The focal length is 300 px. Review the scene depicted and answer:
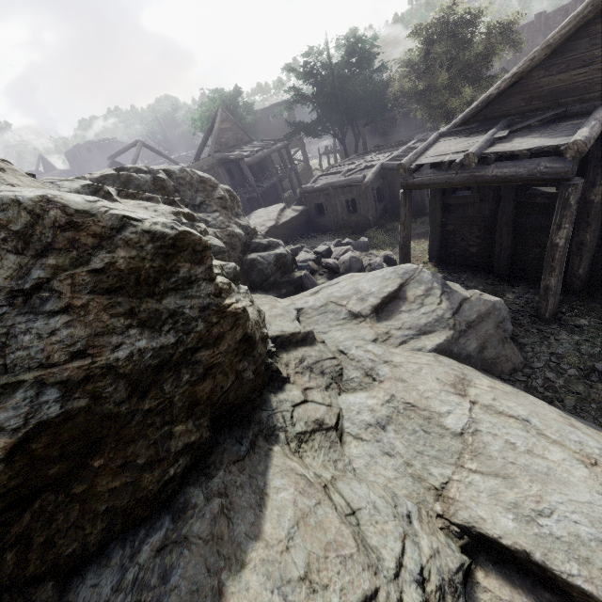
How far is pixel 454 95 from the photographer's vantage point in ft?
70.7

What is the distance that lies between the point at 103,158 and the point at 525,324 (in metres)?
72.9

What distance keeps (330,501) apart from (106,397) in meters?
2.79

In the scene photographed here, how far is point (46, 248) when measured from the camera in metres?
2.81

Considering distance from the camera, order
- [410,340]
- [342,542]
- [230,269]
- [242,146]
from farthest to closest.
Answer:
[242,146] > [410,340] > [230,269] > [342,542]

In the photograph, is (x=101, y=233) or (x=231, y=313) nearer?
(x=101, y=233)

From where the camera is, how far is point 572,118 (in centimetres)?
790

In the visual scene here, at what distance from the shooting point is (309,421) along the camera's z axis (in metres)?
5.14

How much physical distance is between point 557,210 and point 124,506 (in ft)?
33.3

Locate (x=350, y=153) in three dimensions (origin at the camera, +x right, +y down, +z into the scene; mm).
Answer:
(6788, -20235, 41375)

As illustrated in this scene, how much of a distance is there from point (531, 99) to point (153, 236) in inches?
430

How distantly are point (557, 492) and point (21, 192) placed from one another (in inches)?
271

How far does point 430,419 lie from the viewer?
5137mm

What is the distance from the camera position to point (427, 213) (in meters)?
17.8

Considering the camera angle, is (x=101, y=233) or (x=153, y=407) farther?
(x=153, y=407)

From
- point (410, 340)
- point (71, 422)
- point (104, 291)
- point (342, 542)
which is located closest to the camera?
point (71, 422)

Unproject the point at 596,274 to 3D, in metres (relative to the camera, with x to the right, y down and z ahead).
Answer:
(8.93, -0.81, 9.09)

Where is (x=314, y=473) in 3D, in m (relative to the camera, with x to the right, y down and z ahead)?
(0.18, 2.31, 4.03)

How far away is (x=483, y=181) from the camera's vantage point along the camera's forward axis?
8.35 m

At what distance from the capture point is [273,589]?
8.77ft

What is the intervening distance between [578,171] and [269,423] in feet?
34.8

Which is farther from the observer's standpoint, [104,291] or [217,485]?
[217,485]

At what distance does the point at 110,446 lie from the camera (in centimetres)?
289
